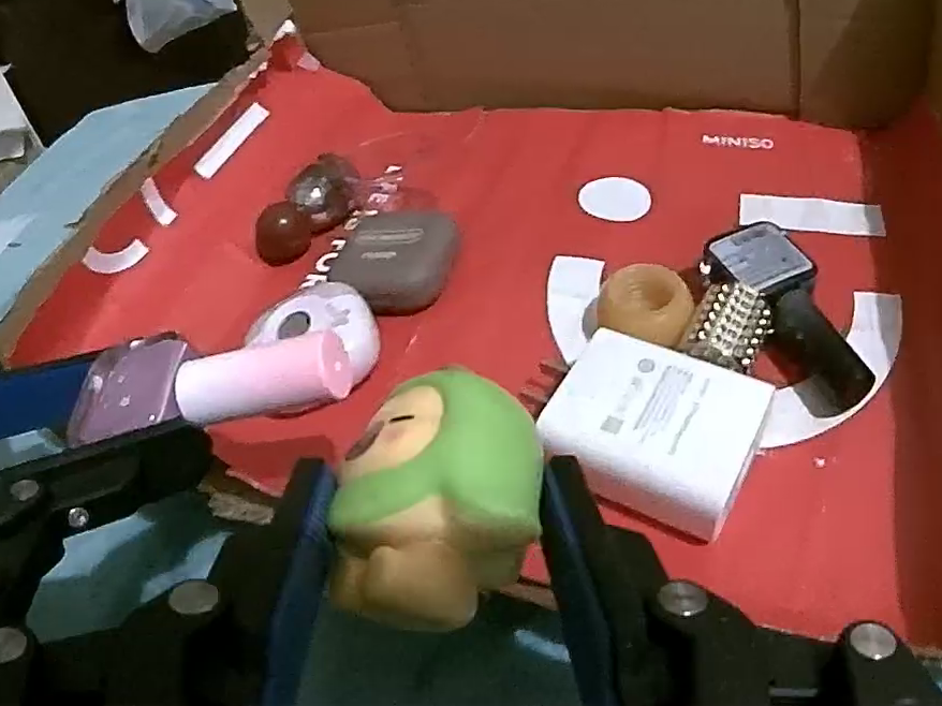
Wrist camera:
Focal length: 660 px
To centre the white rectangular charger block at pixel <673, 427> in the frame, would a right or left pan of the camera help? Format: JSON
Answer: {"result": "right"}
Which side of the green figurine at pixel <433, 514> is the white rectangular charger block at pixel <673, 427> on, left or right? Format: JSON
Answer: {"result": "right"}
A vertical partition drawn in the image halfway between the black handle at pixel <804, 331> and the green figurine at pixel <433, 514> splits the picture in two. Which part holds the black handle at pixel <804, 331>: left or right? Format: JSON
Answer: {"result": "right"}
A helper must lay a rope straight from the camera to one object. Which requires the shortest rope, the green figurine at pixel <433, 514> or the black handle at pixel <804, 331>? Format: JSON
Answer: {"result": "the green figurine"}
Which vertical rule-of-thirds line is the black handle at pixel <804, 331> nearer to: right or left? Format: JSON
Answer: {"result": "right"}
